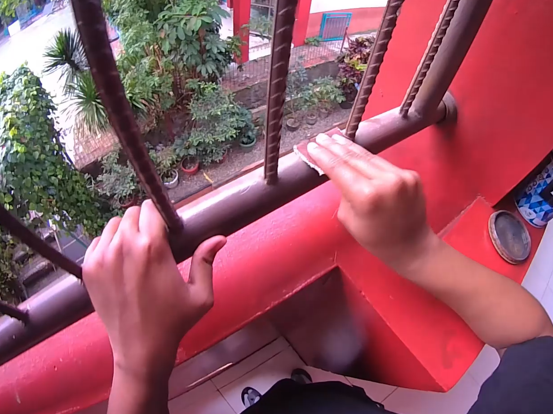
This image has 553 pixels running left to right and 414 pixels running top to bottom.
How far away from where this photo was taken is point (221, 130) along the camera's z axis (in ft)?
16.05

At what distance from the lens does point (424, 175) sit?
481mm

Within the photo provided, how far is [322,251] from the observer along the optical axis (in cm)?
32.5

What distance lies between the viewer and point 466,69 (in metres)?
0.30

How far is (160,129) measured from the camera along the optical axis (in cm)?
527.9

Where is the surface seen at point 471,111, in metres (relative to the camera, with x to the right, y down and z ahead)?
(0.297, -0.148, 0.331)

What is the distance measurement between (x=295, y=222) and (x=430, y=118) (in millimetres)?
240

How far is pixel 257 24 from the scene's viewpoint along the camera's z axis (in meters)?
4.33

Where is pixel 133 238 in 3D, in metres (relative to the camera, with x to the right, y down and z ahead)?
(-0.113, 0.026, 0.195)

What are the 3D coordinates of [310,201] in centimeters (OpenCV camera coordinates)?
(4.5, -0.7, 36.4)

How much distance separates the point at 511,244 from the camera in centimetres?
31.6

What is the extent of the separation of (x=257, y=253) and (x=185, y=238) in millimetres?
111

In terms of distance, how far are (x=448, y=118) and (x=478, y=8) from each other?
0.691 ft

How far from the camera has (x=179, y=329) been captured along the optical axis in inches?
7.98

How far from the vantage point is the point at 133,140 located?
13.5cm

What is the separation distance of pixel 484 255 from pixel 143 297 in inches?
17.66

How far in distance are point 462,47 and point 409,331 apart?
1.135ft

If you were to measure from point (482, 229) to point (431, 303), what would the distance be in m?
0.17
